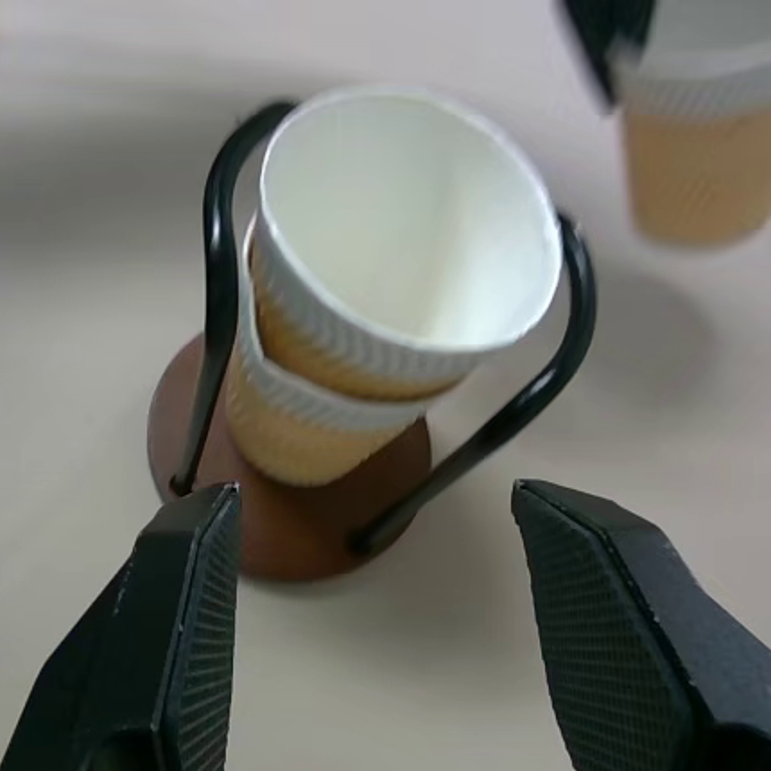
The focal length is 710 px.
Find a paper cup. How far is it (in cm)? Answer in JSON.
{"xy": [409, 251], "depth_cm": 21.3}
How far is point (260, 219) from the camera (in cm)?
15.6
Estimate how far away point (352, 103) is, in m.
0.171
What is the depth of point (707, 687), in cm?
6.0
